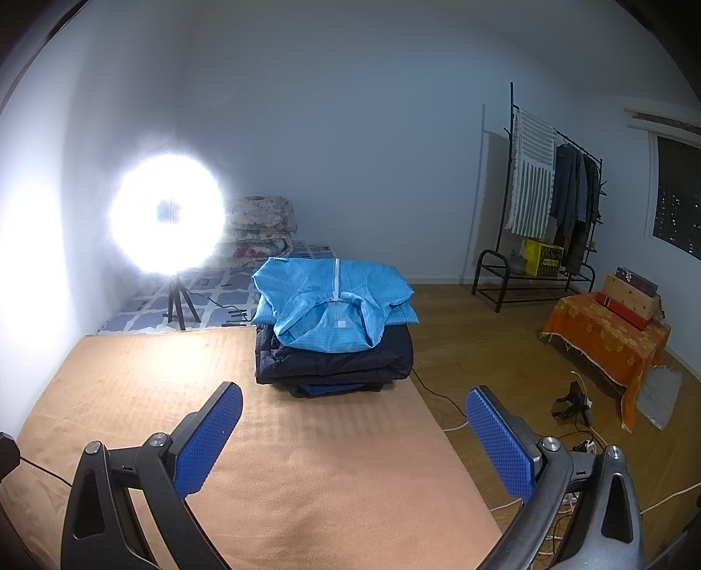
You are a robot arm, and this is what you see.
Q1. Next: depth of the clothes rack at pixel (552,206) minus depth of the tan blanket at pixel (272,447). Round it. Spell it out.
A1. One hundred twenty-one centimetres

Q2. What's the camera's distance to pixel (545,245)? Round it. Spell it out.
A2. One hundred sixty-three centimetres

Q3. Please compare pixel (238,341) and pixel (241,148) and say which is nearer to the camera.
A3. Pixel (238,341)

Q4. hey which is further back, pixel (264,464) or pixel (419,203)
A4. Pixel (419,203)

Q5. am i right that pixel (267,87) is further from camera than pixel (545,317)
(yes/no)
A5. No

